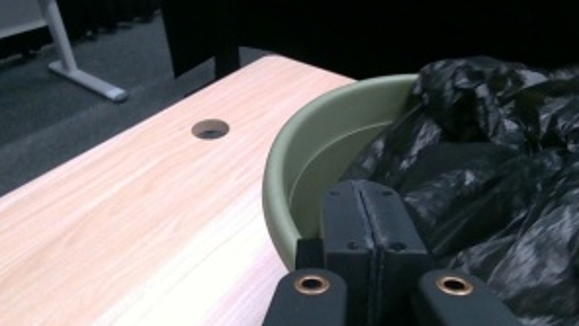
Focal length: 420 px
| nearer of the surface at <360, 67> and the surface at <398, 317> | the surface at <398, 317> |
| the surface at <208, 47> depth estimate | 172.4 cm |
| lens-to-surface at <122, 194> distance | 46.8 cm |
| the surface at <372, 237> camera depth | 8.5 cm |
